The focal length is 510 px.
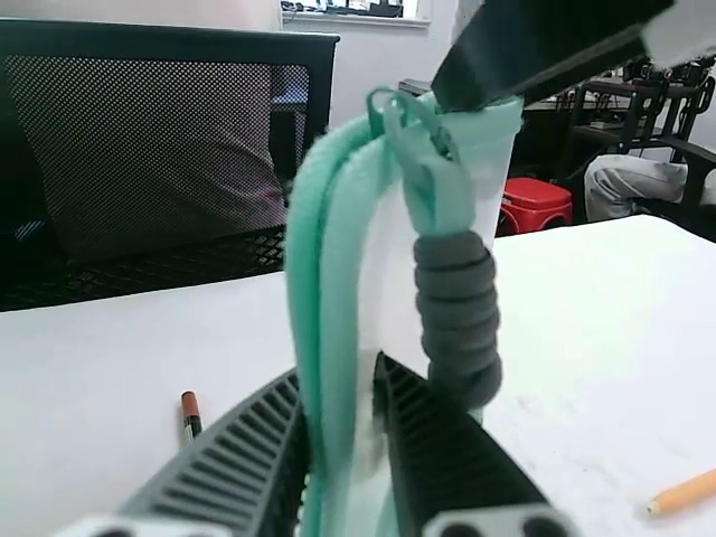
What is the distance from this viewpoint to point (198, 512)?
0.081 meters

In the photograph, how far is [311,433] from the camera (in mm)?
108

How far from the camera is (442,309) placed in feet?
0.330

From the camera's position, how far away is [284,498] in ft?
0.306

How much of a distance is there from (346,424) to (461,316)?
1.33 inches

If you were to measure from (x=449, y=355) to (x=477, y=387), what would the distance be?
0.033 feet

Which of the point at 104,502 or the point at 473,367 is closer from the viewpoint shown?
the point at 473,367

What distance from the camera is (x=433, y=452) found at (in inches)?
3.66

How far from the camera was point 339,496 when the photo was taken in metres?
0.115

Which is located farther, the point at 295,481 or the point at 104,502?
the point at 104,502

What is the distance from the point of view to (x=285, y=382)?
0.376ft

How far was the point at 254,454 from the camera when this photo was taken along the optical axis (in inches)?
3.67

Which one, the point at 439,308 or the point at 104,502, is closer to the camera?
the point at 439,308

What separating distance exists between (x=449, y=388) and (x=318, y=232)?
45mm

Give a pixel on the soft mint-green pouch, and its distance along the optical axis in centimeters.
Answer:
[337,224], 9.0 centimeters

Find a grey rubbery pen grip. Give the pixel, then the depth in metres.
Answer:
(458, 308), 0.100 metres

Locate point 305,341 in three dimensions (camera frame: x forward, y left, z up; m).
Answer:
(0.100, 0.008, -0.015)

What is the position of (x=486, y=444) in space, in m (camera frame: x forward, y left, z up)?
(0.095, -0.026, -0.034)
